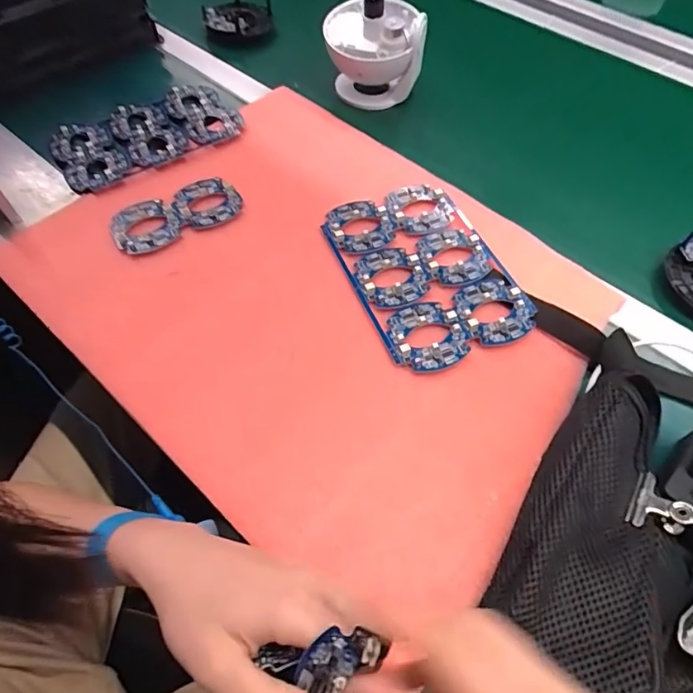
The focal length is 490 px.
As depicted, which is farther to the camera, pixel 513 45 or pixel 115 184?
pixel 513 45

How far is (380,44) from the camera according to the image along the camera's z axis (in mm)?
563

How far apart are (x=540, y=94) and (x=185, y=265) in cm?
85.2

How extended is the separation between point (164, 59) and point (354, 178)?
1.244 ft

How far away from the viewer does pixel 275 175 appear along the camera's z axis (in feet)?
1.68

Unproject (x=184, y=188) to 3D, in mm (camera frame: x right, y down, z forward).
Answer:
(-169, -164, 505)

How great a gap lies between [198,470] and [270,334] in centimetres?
13.4

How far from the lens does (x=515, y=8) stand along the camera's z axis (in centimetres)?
80.5

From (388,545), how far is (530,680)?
0.557 feet

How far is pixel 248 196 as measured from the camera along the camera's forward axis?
19.74 inches

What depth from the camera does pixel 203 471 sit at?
0.36 metres

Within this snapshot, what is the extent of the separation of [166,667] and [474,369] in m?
0.48

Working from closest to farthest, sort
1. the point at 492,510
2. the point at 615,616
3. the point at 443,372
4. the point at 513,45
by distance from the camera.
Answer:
the point at 615,616, the point at 492,510, the point at 443,372, the point at 513,45

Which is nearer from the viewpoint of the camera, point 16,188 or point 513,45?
point 16,188

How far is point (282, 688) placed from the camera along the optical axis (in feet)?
0.72

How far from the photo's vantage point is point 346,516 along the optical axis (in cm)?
34.9

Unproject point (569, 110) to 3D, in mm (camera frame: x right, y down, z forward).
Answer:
(447, -474, 975)

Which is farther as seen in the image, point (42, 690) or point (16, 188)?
point (16, 188)

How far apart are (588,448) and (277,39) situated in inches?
26.37

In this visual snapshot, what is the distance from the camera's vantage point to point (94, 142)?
21.74 inches

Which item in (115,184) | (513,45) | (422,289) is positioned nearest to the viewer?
(422,289)

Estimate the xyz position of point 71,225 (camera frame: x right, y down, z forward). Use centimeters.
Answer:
(-27.7, -12.2, 49.0)

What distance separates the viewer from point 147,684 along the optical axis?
526 millimetres
